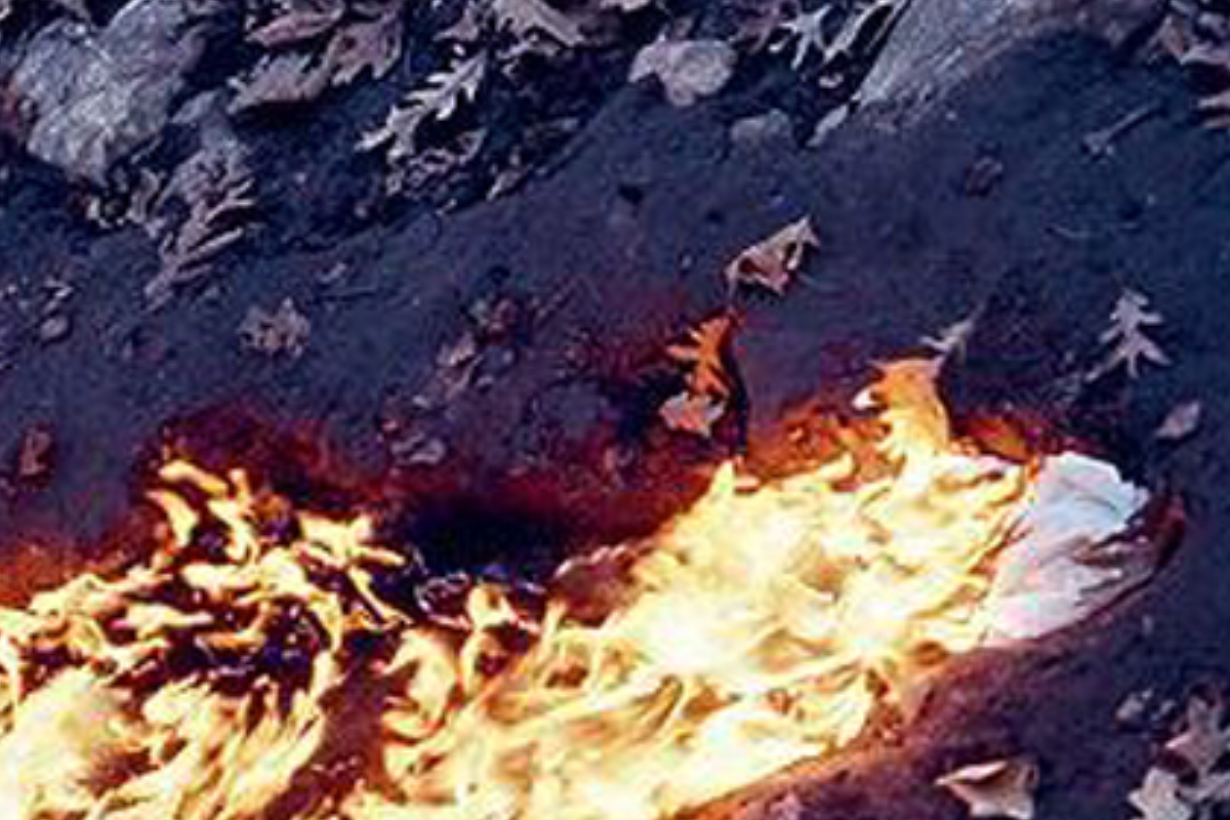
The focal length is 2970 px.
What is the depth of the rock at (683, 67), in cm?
733.6
